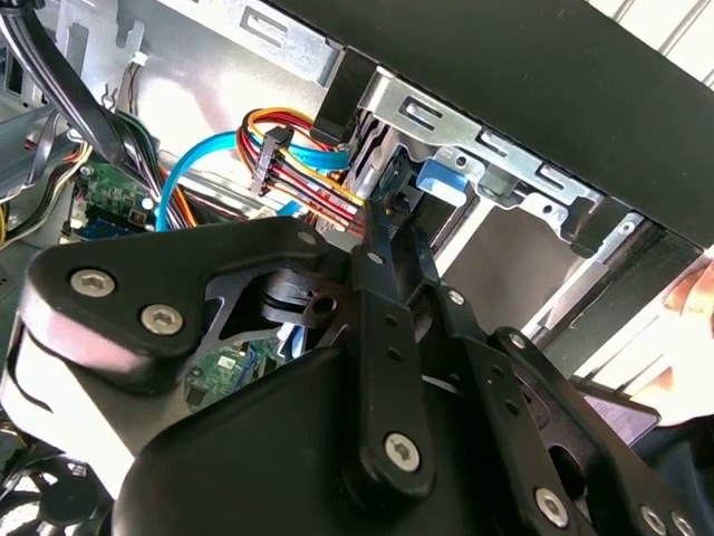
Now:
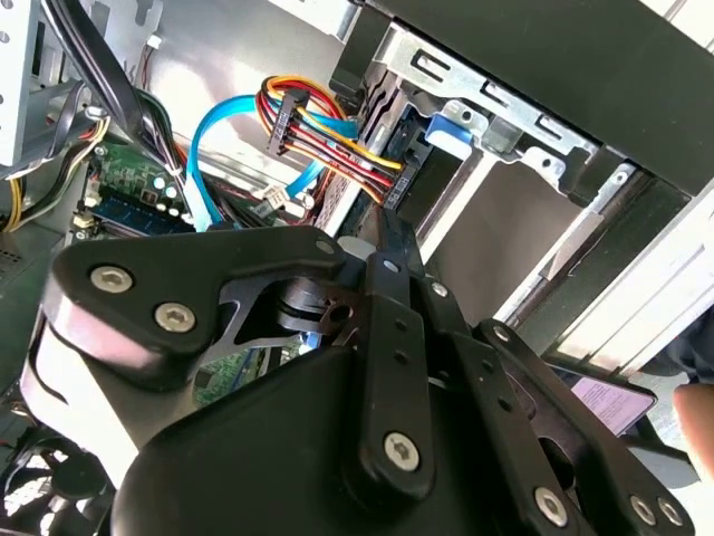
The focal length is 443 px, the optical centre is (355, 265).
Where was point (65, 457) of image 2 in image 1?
[54, 479]
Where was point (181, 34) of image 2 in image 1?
[168, 50]
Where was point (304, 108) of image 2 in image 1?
[286, 149]
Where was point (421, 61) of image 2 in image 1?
[410, 109]
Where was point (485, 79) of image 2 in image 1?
[481, 128]
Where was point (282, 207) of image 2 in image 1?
hidden
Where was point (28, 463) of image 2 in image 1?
[17, 486]
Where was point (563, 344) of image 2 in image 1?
hidden
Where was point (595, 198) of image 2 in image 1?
[599, 247]
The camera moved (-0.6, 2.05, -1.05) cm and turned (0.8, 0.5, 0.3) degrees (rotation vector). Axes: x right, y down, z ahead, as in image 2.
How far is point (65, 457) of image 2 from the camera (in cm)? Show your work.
Match in image 1: (54, 479)
Lens distortion: small
Without the rotation = (54, 479) rotated by (-0.8, -0.5, -0.3) degrees = (47, 490)
Disparity in y = 490 − 457 = 33 px
Pixels from centre = 490 − 265 = 225 px
Depth = (focal length × move down − pixels from centre × move ahead) ÷ disparity = (443 × 2.05 − 225 × (-1.05)) ÷ 33 = (908.15 − (-236.25)) ÷ 33 = 1144.4 ÷ 33 = 34.7 cm
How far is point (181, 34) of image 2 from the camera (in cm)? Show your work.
Match in image 1: (168, 50)
Lens distortion: small
Without the rotation = (168, 50) rotated by (-0.8, -0.5, -0.3) degrees = (164, 58)
Disparity in y = 58 − 34 = 24 px
Pixels from centre = 58 − 265 = -207 px
Depth = (focal length × move down − pixels from centre × move ahead) ÷ disparity = (443 × 2.05 − (-207) × (-1.05)) ÷ 24 = (908.15 − 217.35) ÷ 24 = 690.8 ÷ 24 = 28.8 cm
